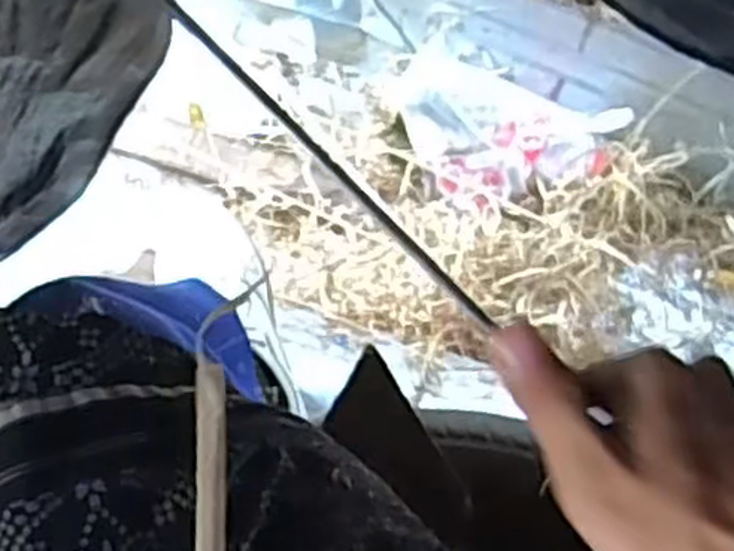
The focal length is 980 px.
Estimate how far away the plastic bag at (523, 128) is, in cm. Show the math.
Edge pixels: (396, 88), (602, 163)
Real size ~ 23.9 cm
Apparent size = sqrt((602 - 396)**2 + (163 - 88)**2) = 219 px
Distance = focal length * real size / apparent size = 980 * 23.9 / 219 = 106.9 cm
